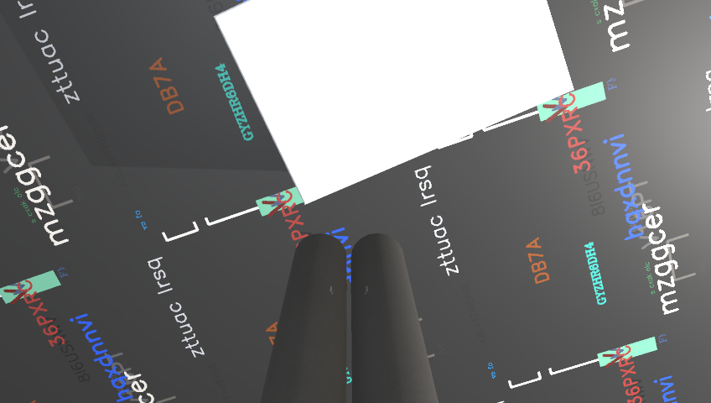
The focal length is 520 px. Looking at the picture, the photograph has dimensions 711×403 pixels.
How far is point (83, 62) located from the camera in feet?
1.074

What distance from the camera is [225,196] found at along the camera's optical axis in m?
0.354

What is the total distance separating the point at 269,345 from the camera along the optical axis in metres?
0.386

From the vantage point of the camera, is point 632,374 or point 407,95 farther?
point 632,374

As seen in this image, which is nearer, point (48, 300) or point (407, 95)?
point (407, 95)

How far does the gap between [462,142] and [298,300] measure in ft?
0.882

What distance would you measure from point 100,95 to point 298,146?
0.157 m

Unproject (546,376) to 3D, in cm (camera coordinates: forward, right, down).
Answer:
(39.8, 14.7, 13.5)

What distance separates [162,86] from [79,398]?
0.249m

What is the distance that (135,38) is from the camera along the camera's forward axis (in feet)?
1.063

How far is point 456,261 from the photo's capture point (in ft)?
1.214

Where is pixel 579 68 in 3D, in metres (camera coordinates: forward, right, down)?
(0.334, 0.145, -0.086)

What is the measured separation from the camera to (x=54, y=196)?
35.1cm

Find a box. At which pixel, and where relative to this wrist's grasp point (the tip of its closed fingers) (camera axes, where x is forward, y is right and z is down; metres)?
(387, 76), offset (0.126, 0.018, -0.079)

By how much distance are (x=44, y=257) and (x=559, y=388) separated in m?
0.393

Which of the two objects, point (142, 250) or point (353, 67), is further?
point (142, 250)

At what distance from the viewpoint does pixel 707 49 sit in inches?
13.07

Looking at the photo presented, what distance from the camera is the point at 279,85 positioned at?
257 millimetres
